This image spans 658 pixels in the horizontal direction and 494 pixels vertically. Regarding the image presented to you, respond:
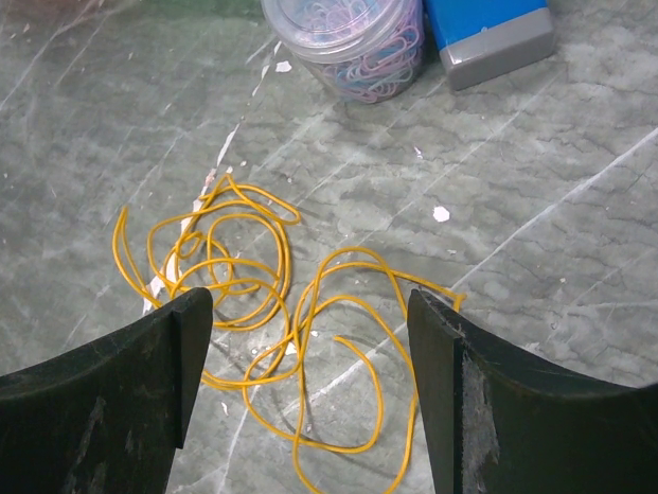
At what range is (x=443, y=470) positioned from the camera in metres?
0.105

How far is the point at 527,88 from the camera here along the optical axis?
19.4 centimetres

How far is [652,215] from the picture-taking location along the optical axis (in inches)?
6.87

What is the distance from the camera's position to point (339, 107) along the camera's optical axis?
0.223 meters

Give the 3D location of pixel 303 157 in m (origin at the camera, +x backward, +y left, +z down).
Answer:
(-0.228, 0.013, -0.044)

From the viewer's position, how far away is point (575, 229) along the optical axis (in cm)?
18.3

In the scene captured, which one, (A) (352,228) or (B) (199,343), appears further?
(A) (352,228)

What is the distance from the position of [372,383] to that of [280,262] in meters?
0.071

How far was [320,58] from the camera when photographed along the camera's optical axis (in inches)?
6.87

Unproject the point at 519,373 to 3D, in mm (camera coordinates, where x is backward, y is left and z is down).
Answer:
(-78, -32, 21)

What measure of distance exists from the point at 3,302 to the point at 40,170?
89mm

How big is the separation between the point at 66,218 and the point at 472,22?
0.822 feet

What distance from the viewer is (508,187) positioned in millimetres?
193

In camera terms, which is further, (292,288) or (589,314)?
(292,288)

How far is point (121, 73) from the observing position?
276mm

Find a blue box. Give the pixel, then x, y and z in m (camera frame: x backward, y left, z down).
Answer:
(488, 23), at (-0.180, -0.063, -0.088)

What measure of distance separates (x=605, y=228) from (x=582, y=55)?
7.2 centimetres

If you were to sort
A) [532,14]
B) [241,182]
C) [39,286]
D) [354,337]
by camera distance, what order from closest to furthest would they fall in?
[532,14] → [354,337] → [241,182] → [39,286]
